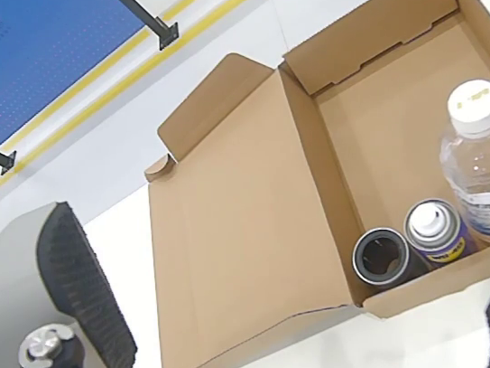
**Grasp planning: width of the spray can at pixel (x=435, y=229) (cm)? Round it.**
4 cm.

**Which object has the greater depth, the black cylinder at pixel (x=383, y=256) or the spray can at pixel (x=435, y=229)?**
The black cylinder.

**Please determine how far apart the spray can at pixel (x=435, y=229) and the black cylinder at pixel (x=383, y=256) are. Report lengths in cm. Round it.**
7 cm.

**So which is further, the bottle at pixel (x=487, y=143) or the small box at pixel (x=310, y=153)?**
The small box.

